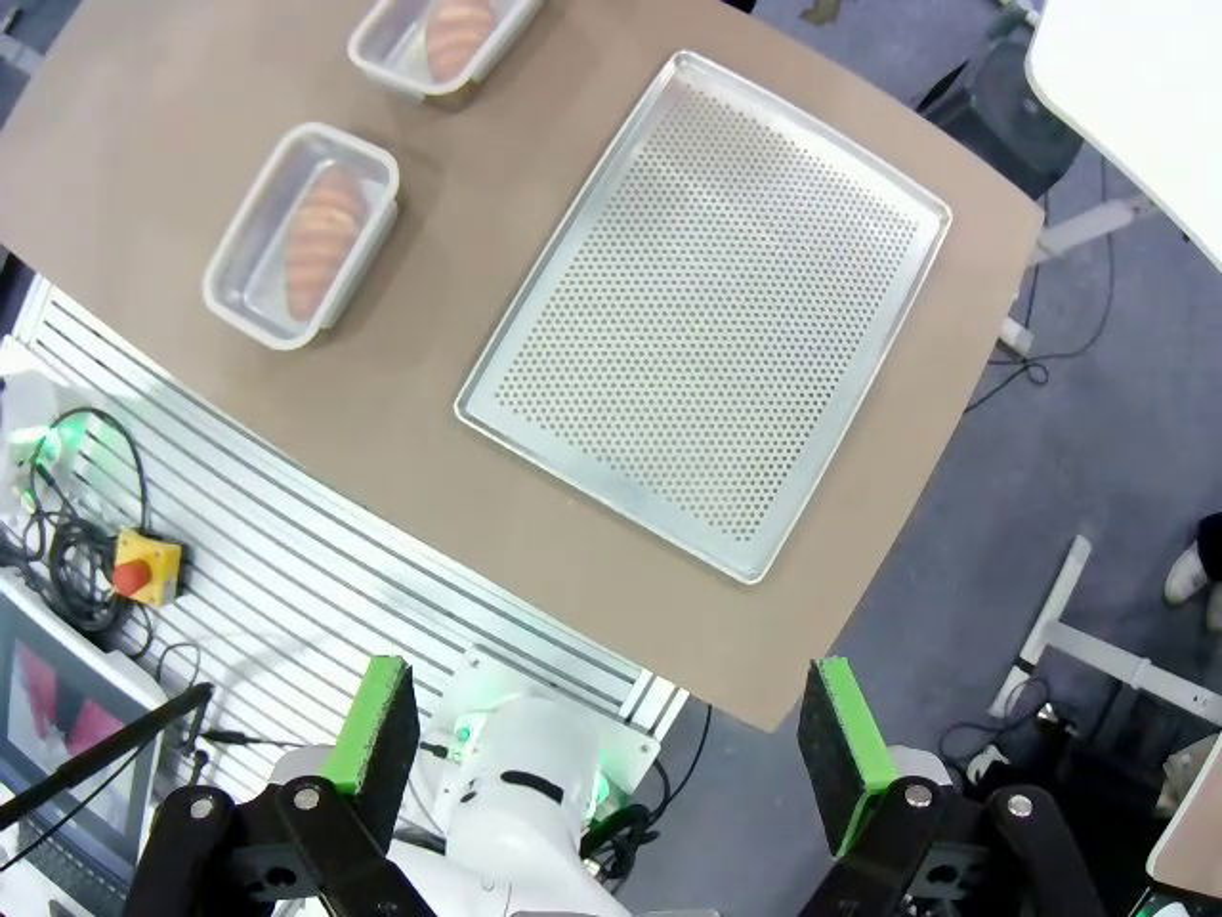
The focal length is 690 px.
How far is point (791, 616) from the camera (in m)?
0.602
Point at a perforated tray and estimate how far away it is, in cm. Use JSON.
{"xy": [680, 362], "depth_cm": 58.9}
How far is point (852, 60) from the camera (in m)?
1.455
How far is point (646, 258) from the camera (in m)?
0.585
